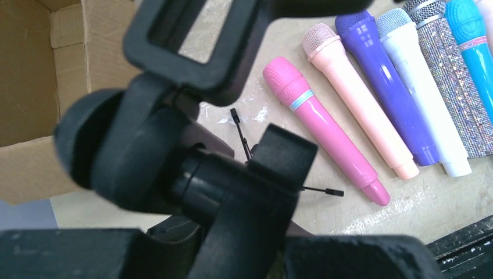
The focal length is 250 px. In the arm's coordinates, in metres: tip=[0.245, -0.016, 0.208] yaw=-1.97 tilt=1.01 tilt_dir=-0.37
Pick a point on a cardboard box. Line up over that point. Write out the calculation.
Cardboard box: at (64, 61)
Spot straight below the gripper: (237, 182)
Offset right in the image ~ -0.284 m
Offset up in the image ~ 0.182 m
Image right, in the arm's axes = (cos(yaw), sin(yaw)) = (cos(-1.97), sin(-1.97)) = (-0.389, -0.921)
Image up, in the arm's axes = (-sin(yaw), cos(yaw)) = (0.921, -0.389)
Move = offset right * image right + offset up * image up = -0.284 * (-0.389, -0.921) + 0.182 * (0.921, -0.389) = (0.278, 0.191) m
Target = tip + move = (0.245, -0.016) + (0.278, 0.191) = (0.523, 0.175) m
Distance to move = sqrt(0.278**2 + 0.191**2) = 0.337 m
Lined up to begin with (within 0.02 m)? 0.337 >= 0.02, so no
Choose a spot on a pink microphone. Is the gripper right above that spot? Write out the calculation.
Pink microphone: at (286, 81)
Spot straight below the gripper: (237, 182)
Offset right in the image ~ 0.048 m
Offset up in the image ~ 0.130 m
Image right, in the arm's axes = (cos(yaw), sin(yaw)) = (cos(-1.97), sin(-1.97)) = (-0.389, -0.921)
Image up, in the arm's axes = (-sin(yaw), cos(yaw)) = (0.921, -0.389)
Move = offset right * image right + offset up * image up = 0.048 * (-0.389, -0.921) + 0.130 * (0.921, -0.389) = (0.101, -0.095) m
Target = tip + move = (0.245, -0.016) + (0.101, -0.095) = (0.346, -0.111) m
Distance to move = sqrt(0.101**2 + (-0.095)**2) = 0.139 m
Lined up (within 0.02 m)? 0.139 >= 0.02, so no
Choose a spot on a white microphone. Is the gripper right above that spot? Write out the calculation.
White microphone: at (397, 32)
Spot straight below the gripper: (237, 182)
Offset right in the image ~ 0.193 m
Offset up in the image ~ 0.194 m
Image right, in the arm's axes = (cos(yaw), sin(yaw)) = (cos(-1.97), sin(-1.97)) = (-0.389, -0.921)
Image up, in the arm's axes = (-sin(yaw), cos(yaw)) = (0.921, -0.389)
Move = offset right * image right + offset up * image up = 0.193 * (-0.389, -0.921) + 0.194 * (0.921, -0.389) = (0.104, -0.253) m
Target = tip + move = (0.245, -0.016) + (0.104, -0.253) = (0.349, -0.269) m
Distance to move = sqrt(0.104**2 + (-0.253)**2) = 0.274 m
Lined up (within 0.02 m)? 0.274 >= 0.02, so no
